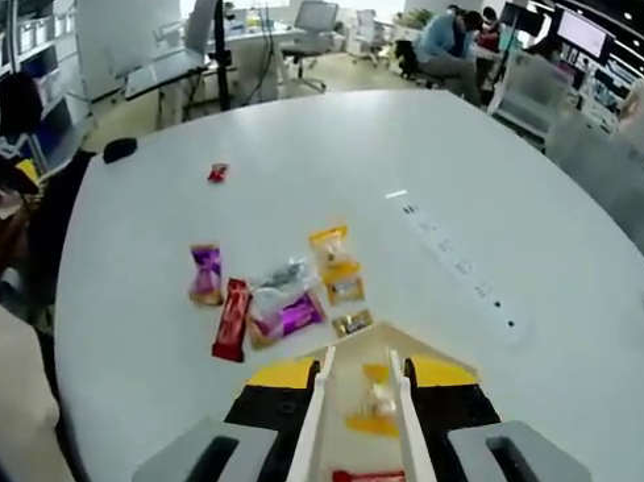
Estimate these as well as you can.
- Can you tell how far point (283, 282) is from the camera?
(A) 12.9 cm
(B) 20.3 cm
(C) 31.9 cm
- (C) 31.9 cm
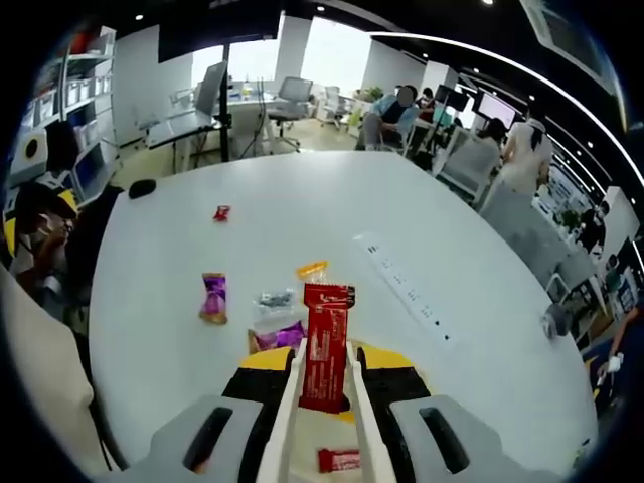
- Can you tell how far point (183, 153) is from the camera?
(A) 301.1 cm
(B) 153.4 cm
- (B) 153.4 cm
